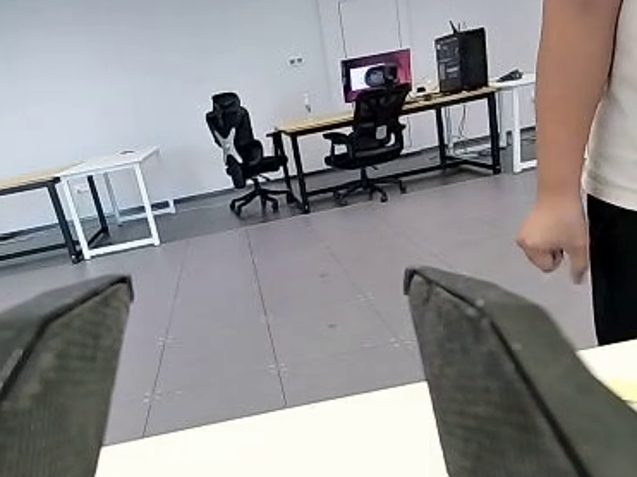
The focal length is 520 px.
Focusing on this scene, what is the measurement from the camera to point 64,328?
7.2 cm

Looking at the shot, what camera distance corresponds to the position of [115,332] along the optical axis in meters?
0.092

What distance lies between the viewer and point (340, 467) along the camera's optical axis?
0.375 metres

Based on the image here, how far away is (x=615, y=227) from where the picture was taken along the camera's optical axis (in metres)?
0.674

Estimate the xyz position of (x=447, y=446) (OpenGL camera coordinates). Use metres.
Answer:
(0.021, -0.034, -0.087)

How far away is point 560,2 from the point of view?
0.594 metres

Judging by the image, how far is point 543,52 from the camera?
626 mm

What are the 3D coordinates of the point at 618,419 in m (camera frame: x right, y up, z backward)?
(0.033, -0.020, -0.060)

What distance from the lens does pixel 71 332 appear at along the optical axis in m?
0.074

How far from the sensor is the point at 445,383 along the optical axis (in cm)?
8.6

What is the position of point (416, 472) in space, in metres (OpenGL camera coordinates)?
(0.065, -0.158, -0.359)

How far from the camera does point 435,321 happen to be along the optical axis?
9.0 centimetres
